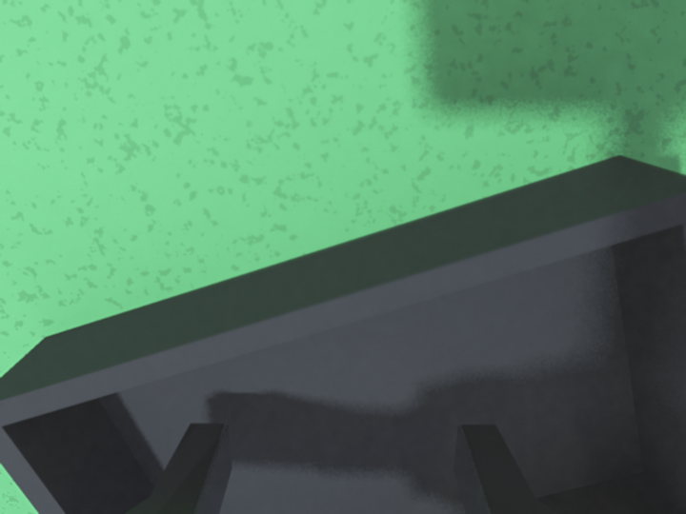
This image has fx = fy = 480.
- Is it the case that the tray at <395, 374> is closer to the camera than the surface at <292, 134>?
- No.
- Is it the case that the surface at <118, 276> is closer to the camera than the surface at <70, 379>?
- No.
- From the viewpoint of this shot, is the surface at <458, 120> under 30 centimeters away?
- Yes.
- Where along the depth axis is the surface at <365, 68>, counting from the camera? (Unit: centimeters)
- 12.0 centimeters.
